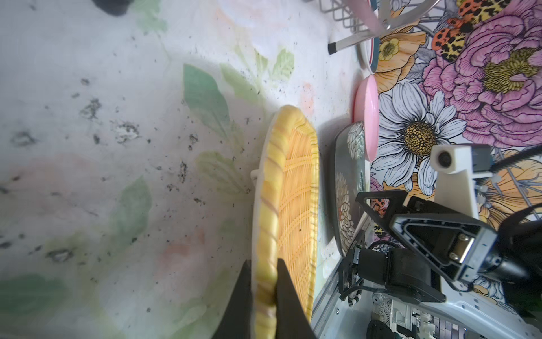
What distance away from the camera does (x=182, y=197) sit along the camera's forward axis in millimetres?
122

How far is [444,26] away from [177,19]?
770 mm

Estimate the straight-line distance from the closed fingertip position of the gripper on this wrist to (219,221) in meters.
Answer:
0.062

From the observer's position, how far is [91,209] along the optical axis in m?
0.088

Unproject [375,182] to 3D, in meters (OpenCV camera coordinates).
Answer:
(0.407, 0.064, 0.698)

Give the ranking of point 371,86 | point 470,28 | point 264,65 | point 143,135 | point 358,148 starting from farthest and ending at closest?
point 470,28 > point 371,86 > point 358,148 > point 264,65 > point 143,135

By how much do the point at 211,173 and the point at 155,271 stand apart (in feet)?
0.209

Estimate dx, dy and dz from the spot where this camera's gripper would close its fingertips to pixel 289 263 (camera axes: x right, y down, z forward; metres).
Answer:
(0.020, 0.028, 0.065)

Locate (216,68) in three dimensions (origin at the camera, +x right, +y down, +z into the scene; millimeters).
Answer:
(-36, -66, 140)

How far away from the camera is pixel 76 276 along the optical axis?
3.31 inches

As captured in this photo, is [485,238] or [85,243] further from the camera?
[485,238]

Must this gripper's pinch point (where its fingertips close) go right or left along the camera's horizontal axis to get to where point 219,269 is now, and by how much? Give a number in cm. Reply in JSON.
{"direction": "left", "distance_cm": 3.6}

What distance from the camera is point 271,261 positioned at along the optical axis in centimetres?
7.6

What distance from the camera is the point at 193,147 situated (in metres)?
0.127

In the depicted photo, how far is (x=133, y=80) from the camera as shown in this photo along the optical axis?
100mm

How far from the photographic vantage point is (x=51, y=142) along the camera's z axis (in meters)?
0.078

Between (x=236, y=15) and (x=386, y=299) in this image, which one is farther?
(x=386, y=299)

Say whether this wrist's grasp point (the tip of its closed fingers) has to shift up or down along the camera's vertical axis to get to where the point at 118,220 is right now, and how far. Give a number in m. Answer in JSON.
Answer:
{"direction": "up", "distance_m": 0.024}

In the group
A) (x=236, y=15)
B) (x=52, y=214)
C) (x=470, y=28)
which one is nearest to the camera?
(x=52, y=214)

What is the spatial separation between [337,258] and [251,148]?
1.038 ft

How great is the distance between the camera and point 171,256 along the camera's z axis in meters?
0.117

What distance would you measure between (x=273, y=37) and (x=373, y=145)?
456 millimetres

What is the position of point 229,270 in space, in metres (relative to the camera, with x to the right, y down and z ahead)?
(-0.029, 0.081, 0.154)

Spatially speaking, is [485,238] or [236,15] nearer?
[236,15]

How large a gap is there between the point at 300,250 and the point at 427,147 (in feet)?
2.113

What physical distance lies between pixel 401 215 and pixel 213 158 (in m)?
0.207

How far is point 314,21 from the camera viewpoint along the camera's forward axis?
0.875ft
